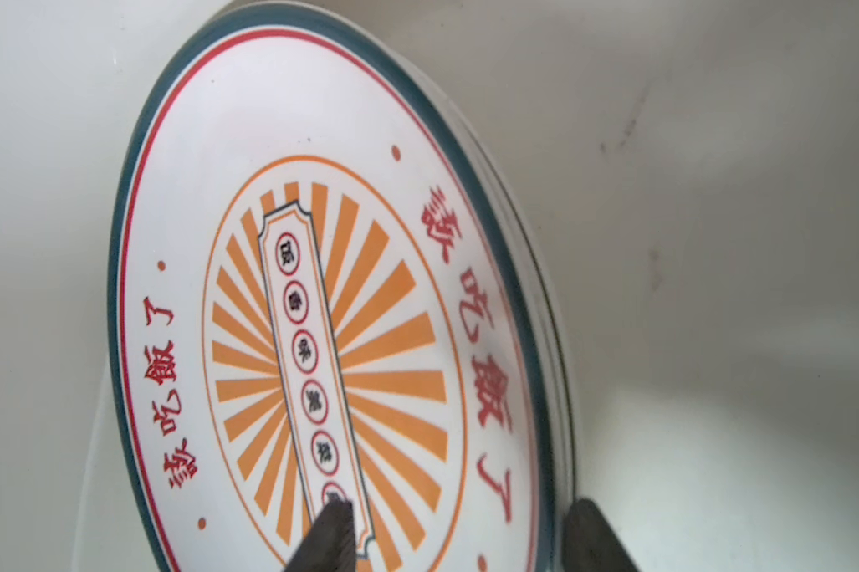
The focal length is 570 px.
Prompt: how far do the fingers have to go forward to get to the plate at (336, 348)
[mm]
Response: 53 mm in the pointing direction.

Prompt: left or right to line up w/ the plate at (336, 348)?
Response: Left, judging by the image.

